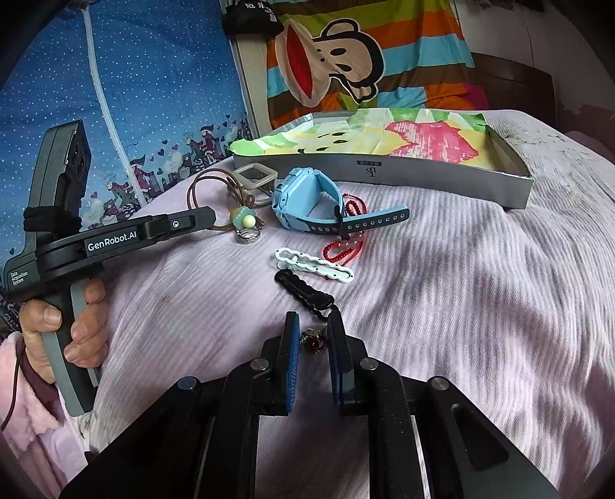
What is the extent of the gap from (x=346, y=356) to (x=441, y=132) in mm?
378

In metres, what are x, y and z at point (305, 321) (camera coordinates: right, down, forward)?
(-0.002, 0.036, 0.131)

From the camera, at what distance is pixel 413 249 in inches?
5.76

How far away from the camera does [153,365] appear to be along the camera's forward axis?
0.333 feet

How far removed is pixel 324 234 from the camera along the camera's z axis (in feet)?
0.605

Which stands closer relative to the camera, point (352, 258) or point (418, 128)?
point (352, 258)

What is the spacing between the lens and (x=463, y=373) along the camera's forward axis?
0.274 feet

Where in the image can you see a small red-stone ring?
(313, 341)

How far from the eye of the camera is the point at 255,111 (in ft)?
3.873

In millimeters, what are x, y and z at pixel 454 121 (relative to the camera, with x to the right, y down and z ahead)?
(247, -234, 293)

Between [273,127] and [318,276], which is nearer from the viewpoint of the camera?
[318,276]

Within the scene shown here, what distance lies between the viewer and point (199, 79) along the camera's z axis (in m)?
0.747

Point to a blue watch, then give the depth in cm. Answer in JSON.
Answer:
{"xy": [308, 202], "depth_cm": 20.3}

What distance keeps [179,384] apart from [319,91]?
1425mm

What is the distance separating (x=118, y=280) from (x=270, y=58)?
1.569m

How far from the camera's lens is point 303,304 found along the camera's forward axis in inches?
5.56

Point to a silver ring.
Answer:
(248,235)

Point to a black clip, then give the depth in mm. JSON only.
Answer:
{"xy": [304, 294], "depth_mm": 141}

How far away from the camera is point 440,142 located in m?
0.283

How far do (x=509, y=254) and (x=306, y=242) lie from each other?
149 mm

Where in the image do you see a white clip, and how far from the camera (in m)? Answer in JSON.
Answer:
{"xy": [313, 265], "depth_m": 0.166}

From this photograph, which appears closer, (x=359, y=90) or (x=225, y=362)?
(x=225, y=362)
